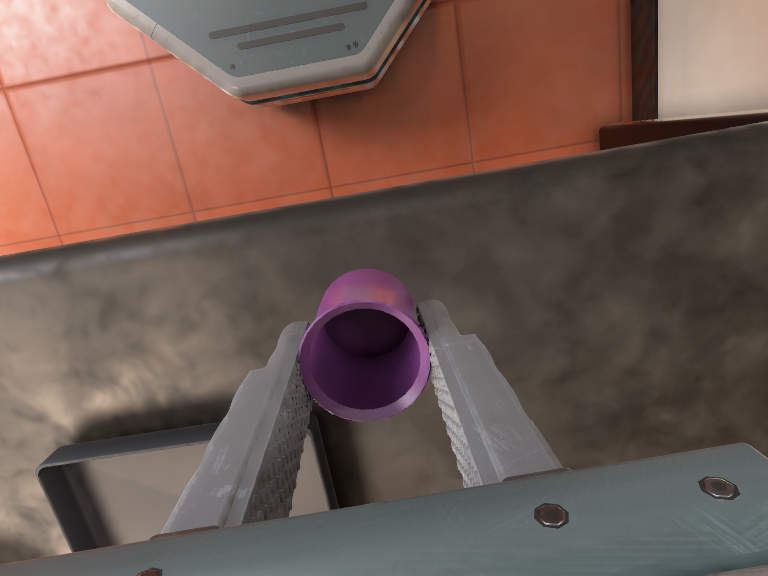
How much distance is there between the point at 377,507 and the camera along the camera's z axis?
0.073m

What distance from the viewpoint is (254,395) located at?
0.141 metres

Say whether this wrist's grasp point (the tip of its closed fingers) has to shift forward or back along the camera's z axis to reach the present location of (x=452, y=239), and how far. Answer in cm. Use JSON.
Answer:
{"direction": "forward", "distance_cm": 13.2}

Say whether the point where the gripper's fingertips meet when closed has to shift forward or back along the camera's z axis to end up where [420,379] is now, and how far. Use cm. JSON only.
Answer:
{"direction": "back", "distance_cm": 3.6}

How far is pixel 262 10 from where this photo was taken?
0.713 m

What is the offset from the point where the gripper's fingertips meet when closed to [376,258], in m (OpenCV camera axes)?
(0.002, -0.043, 0.137)

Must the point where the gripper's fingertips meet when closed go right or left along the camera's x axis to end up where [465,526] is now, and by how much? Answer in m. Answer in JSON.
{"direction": "right", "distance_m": 0.019}

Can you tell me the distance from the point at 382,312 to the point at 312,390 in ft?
0.181

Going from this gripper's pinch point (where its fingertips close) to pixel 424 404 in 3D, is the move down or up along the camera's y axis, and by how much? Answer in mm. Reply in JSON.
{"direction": "down", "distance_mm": 73}

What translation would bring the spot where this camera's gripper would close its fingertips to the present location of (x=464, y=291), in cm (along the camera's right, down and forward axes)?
(6.8, -1.9, 14.4)

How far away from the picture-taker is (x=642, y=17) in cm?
90.3

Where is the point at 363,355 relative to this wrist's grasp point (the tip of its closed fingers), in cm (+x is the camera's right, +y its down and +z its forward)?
(-0.2, 1.0, 1.1)

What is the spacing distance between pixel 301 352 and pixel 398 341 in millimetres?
62

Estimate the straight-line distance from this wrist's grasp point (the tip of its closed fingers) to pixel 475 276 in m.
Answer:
0.162

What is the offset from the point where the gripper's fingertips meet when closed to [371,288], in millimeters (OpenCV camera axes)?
(3, -21, -27)

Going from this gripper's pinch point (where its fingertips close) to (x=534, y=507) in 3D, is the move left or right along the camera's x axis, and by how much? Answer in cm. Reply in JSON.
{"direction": "right", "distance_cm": 2.9}

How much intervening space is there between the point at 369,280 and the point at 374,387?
0.044 meters

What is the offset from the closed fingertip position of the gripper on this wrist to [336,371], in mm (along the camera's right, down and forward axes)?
(-12, 13, -12)

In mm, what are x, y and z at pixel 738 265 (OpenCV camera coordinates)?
(260, -17, 344)

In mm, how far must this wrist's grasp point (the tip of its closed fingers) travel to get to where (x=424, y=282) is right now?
149
